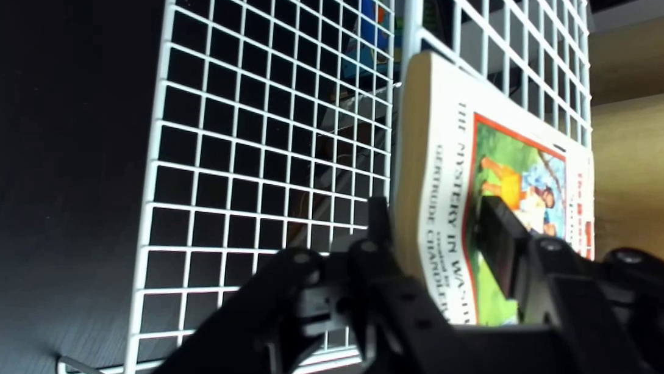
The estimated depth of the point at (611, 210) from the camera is 47 cm.
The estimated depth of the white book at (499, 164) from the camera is 18 cm.
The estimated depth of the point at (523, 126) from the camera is 20 cm.
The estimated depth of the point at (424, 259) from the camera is 14 cm.
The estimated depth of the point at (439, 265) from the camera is 15 cm.
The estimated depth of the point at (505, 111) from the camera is 18 cm.
